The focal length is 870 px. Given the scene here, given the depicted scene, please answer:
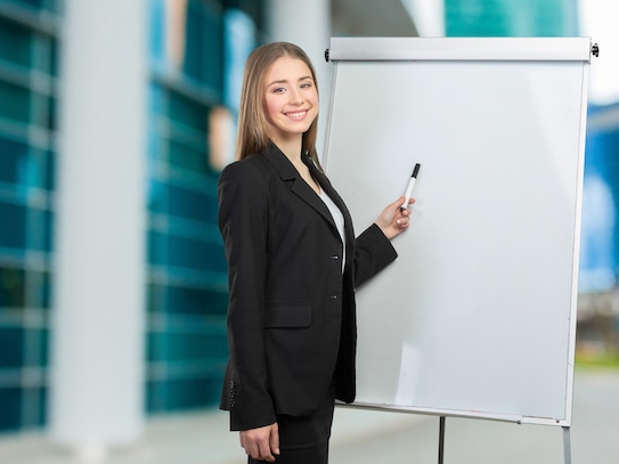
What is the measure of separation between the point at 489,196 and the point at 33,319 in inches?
299

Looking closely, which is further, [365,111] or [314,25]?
[314,25]

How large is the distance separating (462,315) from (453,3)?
1591cm

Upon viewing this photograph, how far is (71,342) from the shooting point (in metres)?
6.93

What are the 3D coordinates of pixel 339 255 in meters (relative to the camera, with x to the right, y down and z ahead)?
(0.06, 0.05, 1.91)

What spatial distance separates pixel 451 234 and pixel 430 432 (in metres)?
7.79

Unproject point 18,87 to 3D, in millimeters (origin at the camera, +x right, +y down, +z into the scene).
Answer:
(-2983, -1486, 9002)

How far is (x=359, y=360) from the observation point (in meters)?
2.35

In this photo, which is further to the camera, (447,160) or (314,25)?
(314,25)

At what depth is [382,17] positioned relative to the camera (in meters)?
13.9

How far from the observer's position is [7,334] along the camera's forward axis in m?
8.78

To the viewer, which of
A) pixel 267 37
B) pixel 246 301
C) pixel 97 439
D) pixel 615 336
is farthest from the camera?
pixel 615 336

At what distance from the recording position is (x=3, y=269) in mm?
8776

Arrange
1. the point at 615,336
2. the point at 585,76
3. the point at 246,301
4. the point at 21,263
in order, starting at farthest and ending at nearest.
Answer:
the point at 615,336 → the point at 21,263 → the point at 585,76 → the point at 246,301

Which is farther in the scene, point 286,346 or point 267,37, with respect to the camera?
point 267,37

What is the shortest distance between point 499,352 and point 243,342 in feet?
2.74

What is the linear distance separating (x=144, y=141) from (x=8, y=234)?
2.19 meters

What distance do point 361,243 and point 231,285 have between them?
57 cm

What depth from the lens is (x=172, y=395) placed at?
1097cm

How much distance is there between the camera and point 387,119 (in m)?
2.44

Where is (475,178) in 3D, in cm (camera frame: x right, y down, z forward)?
(45, -14, 234)

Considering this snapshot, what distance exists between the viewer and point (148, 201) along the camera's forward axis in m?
10.6

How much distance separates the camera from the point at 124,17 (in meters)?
7.26
